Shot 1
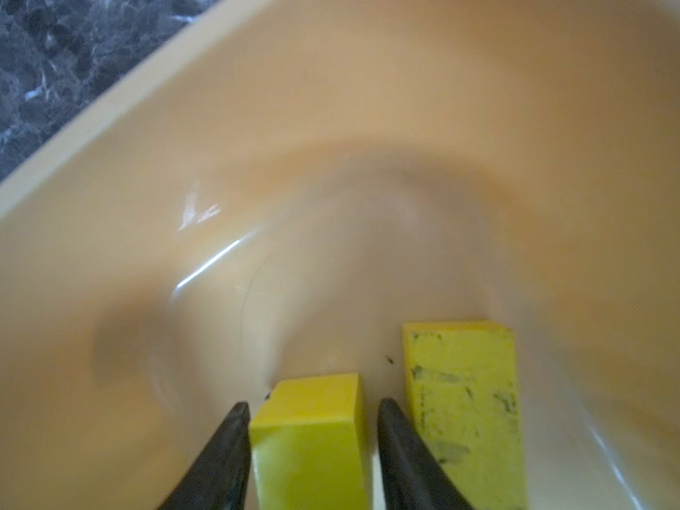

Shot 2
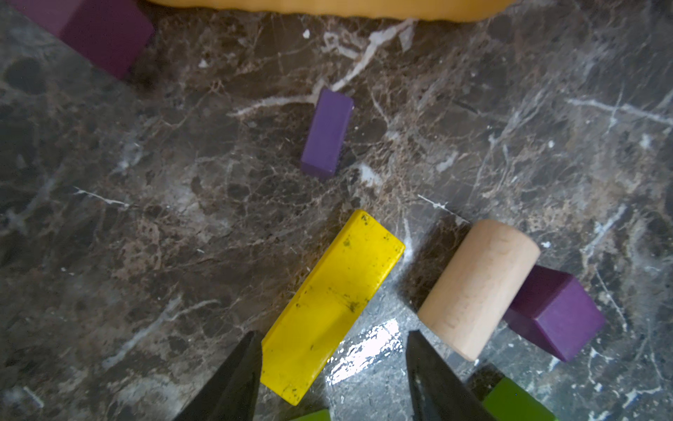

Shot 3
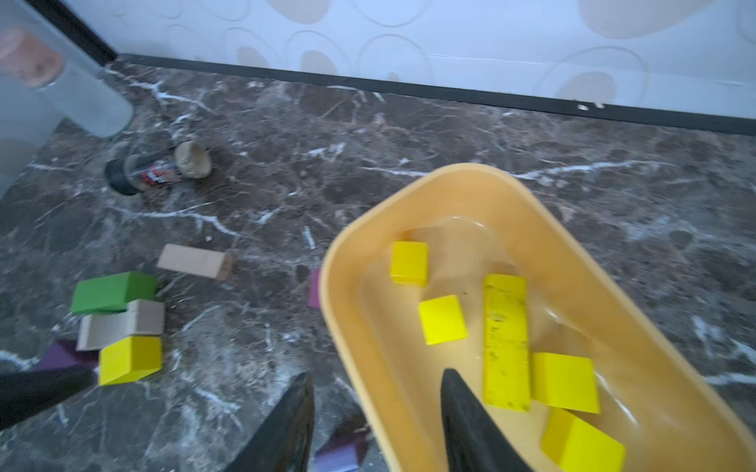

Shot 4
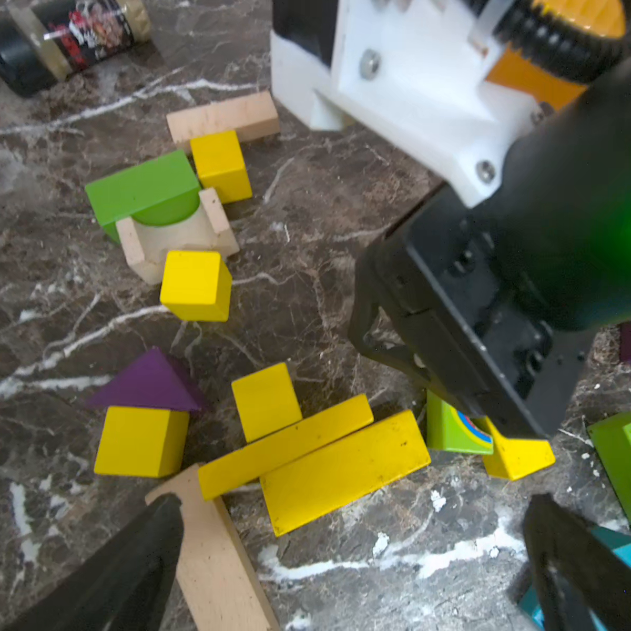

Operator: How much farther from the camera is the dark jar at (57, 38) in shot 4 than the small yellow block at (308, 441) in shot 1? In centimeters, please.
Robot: 16.3 centimeters.
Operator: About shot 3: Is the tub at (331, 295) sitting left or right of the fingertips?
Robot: Left.
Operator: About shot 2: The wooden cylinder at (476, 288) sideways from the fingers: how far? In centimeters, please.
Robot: Right by 6.6 centimeters.
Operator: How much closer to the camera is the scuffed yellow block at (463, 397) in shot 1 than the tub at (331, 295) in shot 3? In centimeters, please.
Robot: 10.6 centimeters.
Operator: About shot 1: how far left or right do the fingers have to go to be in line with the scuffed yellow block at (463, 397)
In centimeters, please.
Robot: Right by 4.3 centimeters.
